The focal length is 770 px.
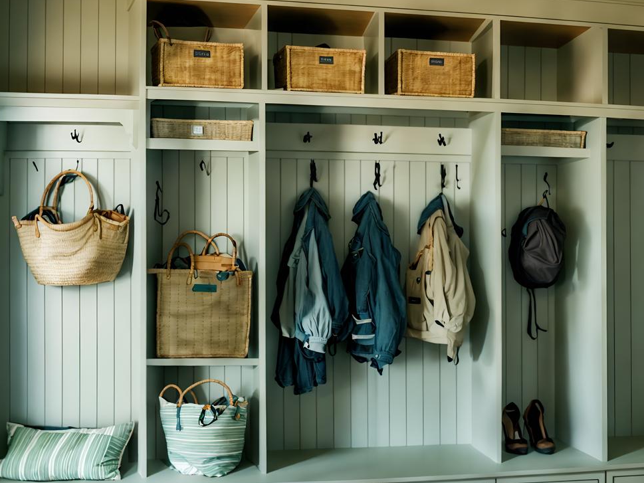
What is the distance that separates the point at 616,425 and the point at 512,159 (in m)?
1.49

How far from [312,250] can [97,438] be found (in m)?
1.20

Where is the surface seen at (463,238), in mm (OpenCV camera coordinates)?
(706, -13, 3769)

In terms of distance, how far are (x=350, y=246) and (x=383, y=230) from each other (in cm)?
17

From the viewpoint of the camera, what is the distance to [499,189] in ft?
11.3

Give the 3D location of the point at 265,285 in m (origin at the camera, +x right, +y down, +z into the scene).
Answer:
(-0.24, 0.19, 3.34)

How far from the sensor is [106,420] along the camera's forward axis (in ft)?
11.7

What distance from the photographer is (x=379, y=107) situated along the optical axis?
3.38 meters

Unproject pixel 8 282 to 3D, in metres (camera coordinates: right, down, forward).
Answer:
(-1.38, 0.18, 3.52)

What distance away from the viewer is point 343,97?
335cm

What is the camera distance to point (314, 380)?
3514 mm

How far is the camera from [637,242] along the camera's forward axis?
3.89 meters

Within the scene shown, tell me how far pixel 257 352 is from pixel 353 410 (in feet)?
1.94

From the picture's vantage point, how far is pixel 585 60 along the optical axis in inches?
142

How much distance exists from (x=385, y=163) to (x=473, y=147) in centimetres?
45

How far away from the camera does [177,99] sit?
10.7ft

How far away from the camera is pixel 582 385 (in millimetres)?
3610

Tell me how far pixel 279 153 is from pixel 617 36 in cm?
176
